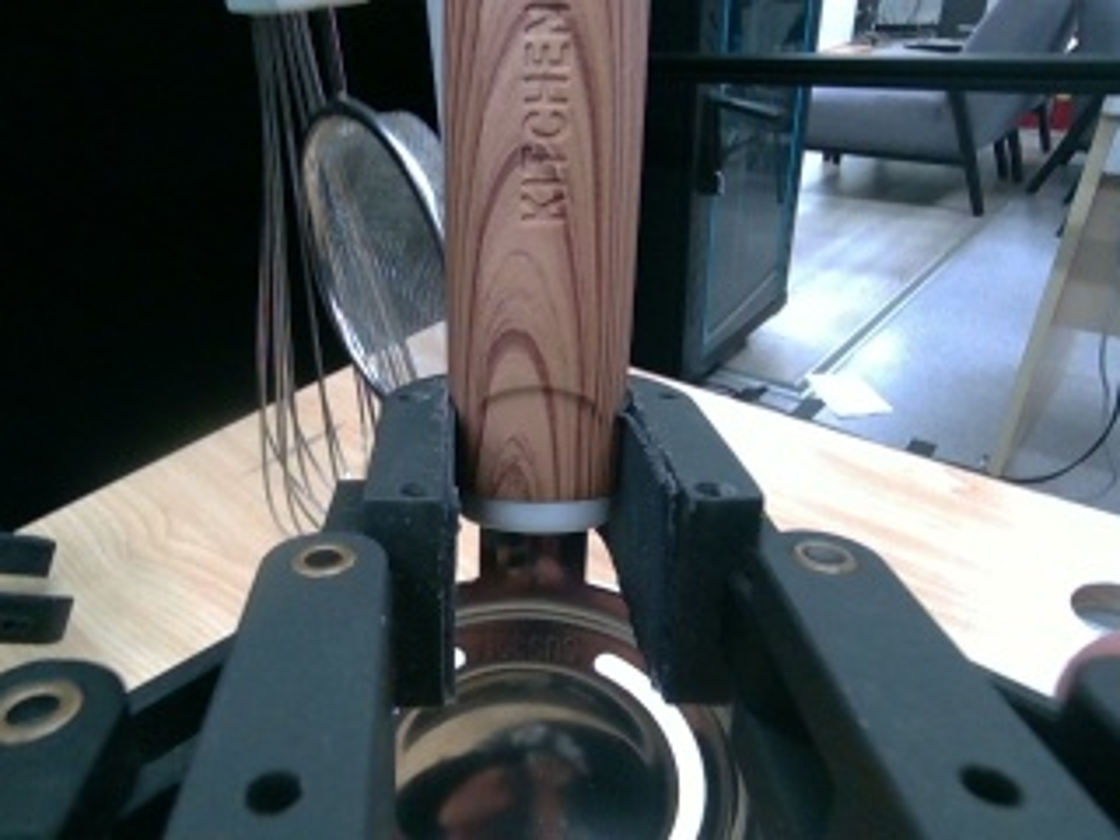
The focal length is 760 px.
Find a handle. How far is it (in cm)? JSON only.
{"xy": [544, 211], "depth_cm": 9.1}
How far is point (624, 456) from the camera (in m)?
0.098
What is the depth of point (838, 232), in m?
2.724
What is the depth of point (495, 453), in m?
0.099
